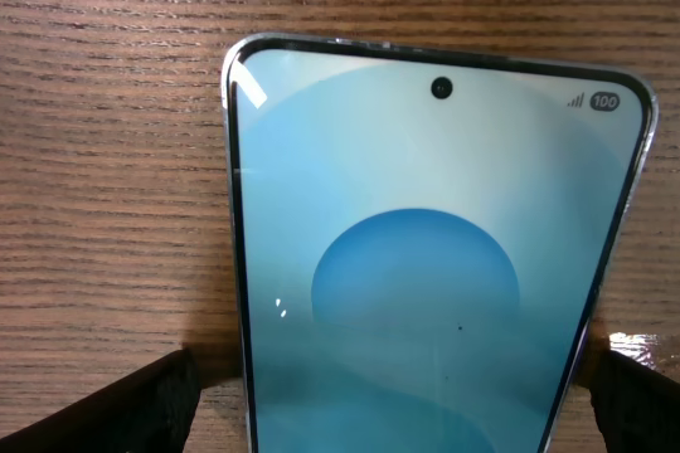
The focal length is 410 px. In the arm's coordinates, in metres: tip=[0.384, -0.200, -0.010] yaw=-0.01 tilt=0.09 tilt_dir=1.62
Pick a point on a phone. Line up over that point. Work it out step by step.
Phone: at (433, 165)
Where the gripper would land: (395, 372)
Offset right in the picture ≈ 0.006 m
Offset up in the picture ≈ 0.050 m
Picture right, in the arm's axes = (cos(yaw), sin(yaw)) = (cos(-0.01), sin(-0.01)) = (1.000, -0.010)
Picture up, in the arm's axes = (-sin(yaw), cos(yaw)) = (0.010, 1.000)
Move = offset right * picture right + offset up * picture up = 0.006 * (1.000, -0.010) + 0.050 * (0.010, 1.000) = (0.007, 0.050) m
Goal = tip + move = (0.384, -0.200) + (0.007, 0.050) = (0.391, -0.150) m
Distance to move = sqrt(0.007^2 + 0.050^2) = 0.050 m
Lined up to begin with (within 0.02 m)? 0.050 >= 0.02, so no
